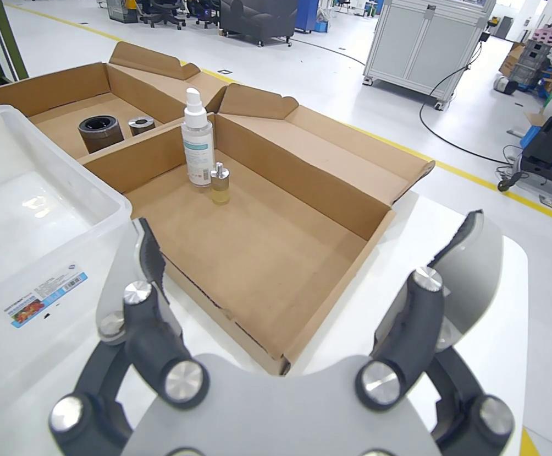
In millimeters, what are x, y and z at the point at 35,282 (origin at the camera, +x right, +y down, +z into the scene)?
(-180, 41, 204)

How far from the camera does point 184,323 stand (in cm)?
28.0

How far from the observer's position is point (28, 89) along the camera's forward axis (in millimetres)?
469

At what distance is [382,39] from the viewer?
7.883 ft

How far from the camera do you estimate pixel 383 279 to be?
329mm

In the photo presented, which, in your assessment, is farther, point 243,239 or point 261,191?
point 261,191

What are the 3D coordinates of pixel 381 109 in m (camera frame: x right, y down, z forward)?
(0.962, -1.088, 2.267)

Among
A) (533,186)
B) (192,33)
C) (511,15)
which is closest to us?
(533,186)

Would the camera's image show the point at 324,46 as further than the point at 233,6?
Yes

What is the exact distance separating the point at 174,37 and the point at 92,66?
136.07 inches

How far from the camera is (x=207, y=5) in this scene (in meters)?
3.718

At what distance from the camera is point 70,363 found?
24.9 centimetres

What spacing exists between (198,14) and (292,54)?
1.910 m

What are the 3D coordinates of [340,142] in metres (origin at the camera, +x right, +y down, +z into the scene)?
(0.134, -0.180, 0.538)

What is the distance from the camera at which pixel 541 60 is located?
3.110 m

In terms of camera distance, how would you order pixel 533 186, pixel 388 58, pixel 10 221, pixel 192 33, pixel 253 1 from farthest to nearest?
pixel 192 33
pixel 253 1
pixel 388 58
pixel 533 186
pixel 10 221

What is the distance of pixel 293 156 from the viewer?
375 millimetres

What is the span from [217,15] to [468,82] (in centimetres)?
391.7

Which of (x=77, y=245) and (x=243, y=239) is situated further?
(x=243, y=239)

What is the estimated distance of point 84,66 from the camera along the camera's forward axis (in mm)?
519

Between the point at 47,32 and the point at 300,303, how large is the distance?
4.346 meters

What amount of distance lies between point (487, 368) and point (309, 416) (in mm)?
321

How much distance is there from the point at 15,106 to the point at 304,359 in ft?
2.140
